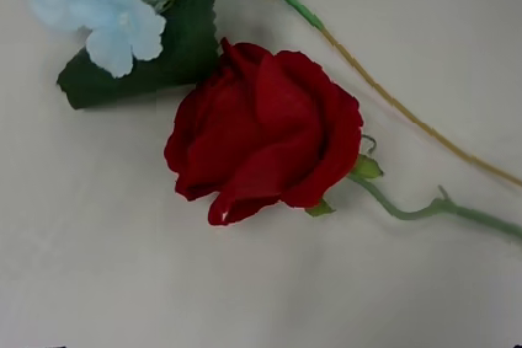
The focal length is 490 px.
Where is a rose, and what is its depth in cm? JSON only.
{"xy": [256, 129], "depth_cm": 18.9}
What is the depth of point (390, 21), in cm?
28.2
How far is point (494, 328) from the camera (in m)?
0.251
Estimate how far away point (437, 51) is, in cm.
28.3
